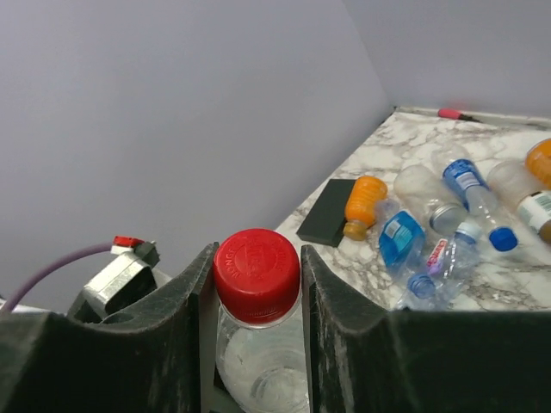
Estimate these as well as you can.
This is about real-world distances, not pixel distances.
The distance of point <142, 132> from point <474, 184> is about 23.3 in.
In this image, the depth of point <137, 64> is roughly 24.3 in.
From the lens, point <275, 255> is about 4.9 in away.
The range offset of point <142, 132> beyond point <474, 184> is 6.4 in.
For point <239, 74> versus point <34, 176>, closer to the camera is point <34, 176>.
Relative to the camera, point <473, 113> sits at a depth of 27.5 in.
